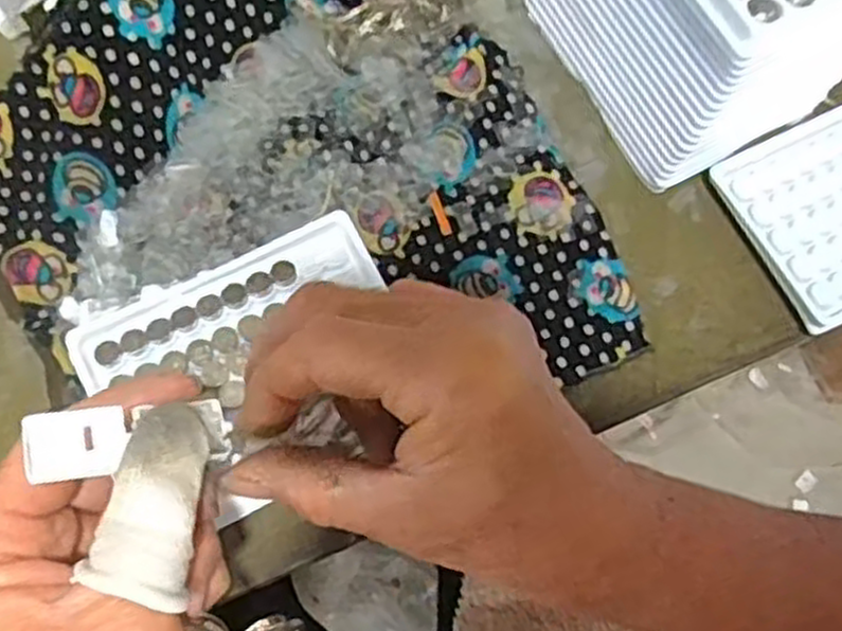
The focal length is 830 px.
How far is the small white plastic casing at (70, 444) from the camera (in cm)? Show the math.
Edges: (22, 449), (130, 437)
Physical size ≈ 3.1 cm
Size in the image = √((130 − 22)² + (449 − 437)²) = 109 px
Distance from the camera = focal length × physical size / size in the image = 830 × 3.1 / 109 = 23.6 cm
